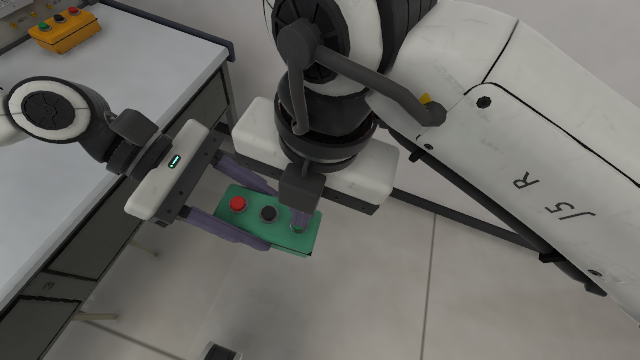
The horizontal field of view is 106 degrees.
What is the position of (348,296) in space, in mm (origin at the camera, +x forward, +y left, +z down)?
(1239, -144, 589)

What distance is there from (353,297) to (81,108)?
1268 millimetres

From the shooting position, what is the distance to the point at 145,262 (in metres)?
1.172

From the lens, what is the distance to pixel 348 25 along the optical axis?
3.31 inches

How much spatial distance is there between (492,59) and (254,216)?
0.323 metres

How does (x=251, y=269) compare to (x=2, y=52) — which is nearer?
(x=2, y=52)

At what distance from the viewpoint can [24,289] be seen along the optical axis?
1.521ft

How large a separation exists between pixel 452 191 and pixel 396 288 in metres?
0.603

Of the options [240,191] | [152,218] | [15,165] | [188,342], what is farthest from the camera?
[188,342]

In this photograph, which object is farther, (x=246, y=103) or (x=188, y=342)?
(x=246, y=103)

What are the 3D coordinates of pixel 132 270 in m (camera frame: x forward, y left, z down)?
(1.148, 0.878, 0.424)

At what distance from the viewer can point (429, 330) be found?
1.220 m

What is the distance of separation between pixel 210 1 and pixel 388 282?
1484mm

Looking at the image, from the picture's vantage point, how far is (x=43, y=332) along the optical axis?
532 millimetres

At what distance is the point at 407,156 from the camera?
1.232 m

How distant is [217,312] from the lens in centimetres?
112.0

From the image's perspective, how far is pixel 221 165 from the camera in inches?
13.30

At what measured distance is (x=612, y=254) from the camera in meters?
0.095

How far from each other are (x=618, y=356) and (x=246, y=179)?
2153 mm

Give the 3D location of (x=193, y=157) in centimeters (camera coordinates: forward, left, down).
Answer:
(30.2, 15.6, -2.8)

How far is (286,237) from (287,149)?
0.673ft

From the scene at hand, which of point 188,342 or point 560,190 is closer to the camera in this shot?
point 560,190

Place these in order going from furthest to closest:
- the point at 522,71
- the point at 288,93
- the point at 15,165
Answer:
the point at 15,165 → the point at 288,93 → the point at 522,71
